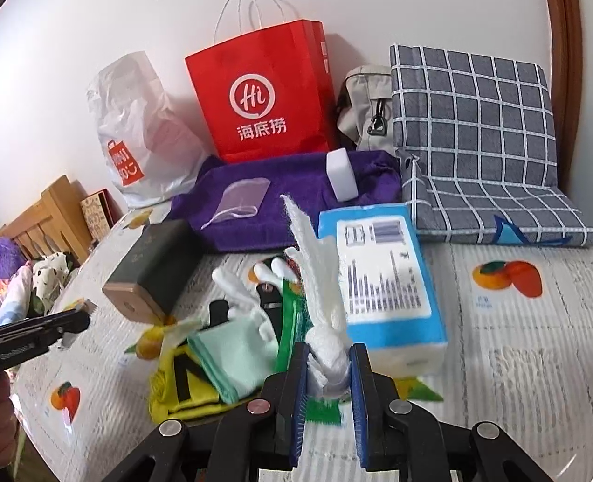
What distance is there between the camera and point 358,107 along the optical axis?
0.442 meters

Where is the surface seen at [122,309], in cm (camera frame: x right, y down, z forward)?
(-21.9, 7.6, 30.3)

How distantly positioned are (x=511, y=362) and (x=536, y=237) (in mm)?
165

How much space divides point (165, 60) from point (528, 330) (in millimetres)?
813

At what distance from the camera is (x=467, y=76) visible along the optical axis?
0.320 m

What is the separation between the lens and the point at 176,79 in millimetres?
564

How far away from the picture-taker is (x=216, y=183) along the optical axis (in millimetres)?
523

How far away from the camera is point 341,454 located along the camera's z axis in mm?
158

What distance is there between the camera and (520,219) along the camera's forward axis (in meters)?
0.258

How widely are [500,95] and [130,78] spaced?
1.995ft

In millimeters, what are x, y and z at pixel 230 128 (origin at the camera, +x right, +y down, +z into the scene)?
(-129, -215, 508)

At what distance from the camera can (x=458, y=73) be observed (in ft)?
1.058

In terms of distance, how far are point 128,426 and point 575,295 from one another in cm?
48.1

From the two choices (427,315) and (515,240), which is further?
(515,240)

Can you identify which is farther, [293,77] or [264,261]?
[293,77]

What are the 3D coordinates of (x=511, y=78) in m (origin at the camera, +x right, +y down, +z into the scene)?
(0.315, -0.270, 0.298)

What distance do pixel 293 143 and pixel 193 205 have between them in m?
0.204

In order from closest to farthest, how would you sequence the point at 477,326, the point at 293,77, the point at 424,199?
1. the point at 477,326
2. the point at 424,199
3. the point at 293,77

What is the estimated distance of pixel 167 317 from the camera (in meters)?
0.303

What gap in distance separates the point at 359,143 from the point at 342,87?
114 millimetres

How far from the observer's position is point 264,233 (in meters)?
0.335

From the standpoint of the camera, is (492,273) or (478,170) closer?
(492,273)

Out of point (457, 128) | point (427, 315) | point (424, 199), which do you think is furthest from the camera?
point (457, 128)
